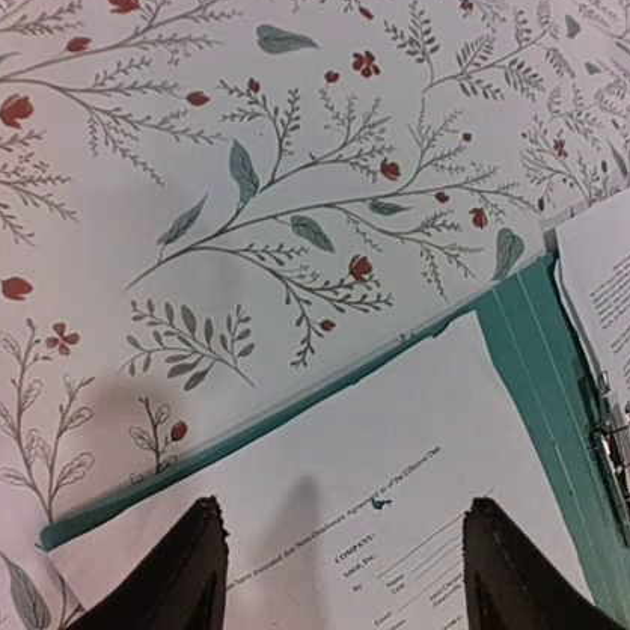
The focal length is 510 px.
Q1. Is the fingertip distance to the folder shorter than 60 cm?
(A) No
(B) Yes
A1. B

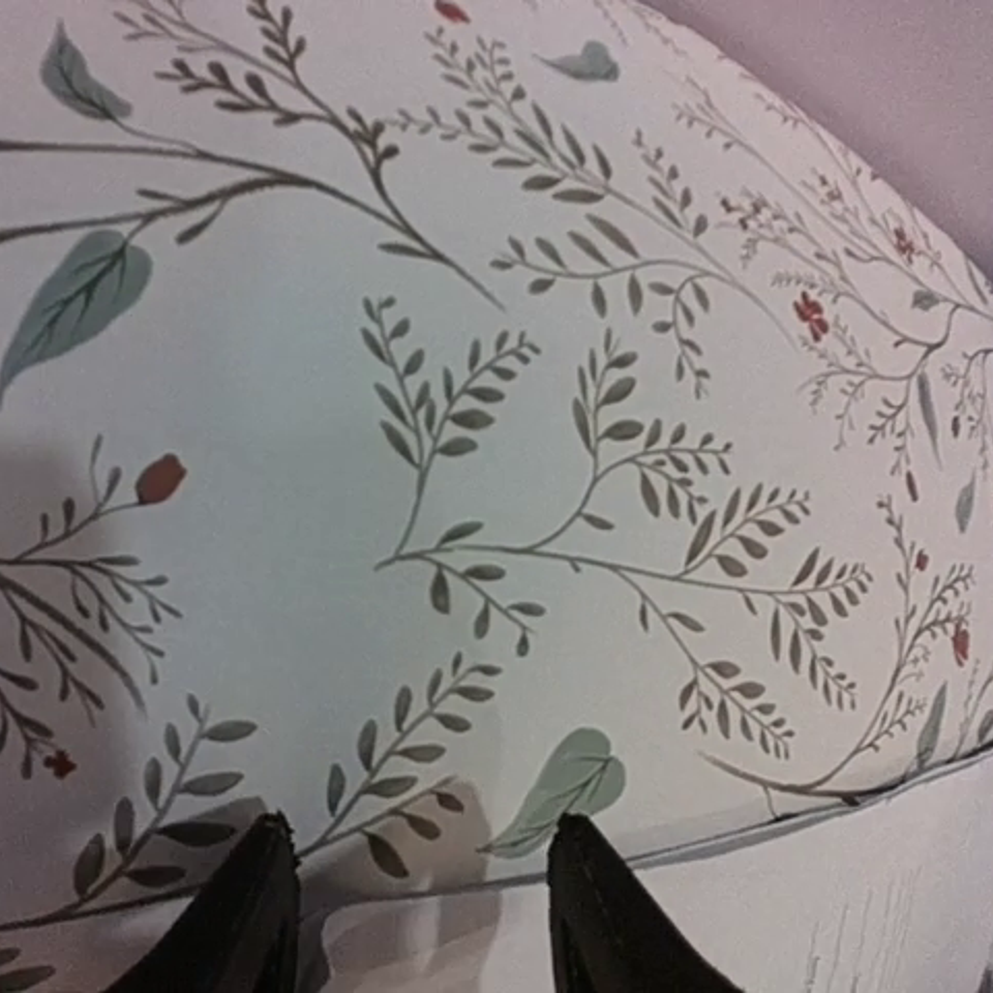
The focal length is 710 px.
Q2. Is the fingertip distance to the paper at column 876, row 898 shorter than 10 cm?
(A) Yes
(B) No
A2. B

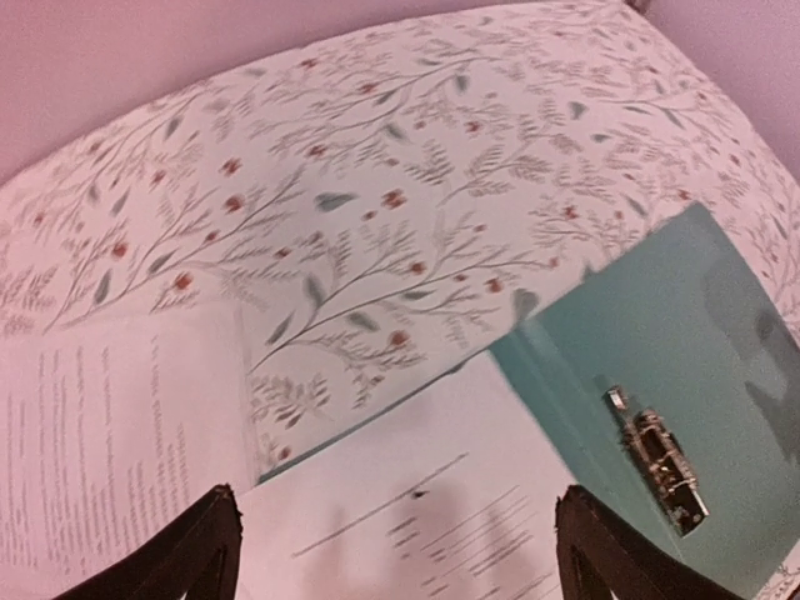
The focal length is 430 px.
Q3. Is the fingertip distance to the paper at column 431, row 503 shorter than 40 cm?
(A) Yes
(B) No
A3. A

